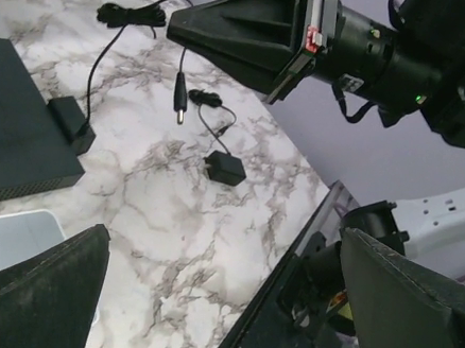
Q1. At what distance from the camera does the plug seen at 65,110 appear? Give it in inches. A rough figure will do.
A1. 16 inches

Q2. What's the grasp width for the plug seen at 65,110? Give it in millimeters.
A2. 27 millimeters

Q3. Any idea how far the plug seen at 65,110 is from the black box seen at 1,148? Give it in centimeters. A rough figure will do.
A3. 8 centimeters

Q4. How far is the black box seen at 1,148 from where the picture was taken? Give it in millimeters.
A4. 336 millimeters

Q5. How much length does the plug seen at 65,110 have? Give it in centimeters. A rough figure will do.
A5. 6 centimeters

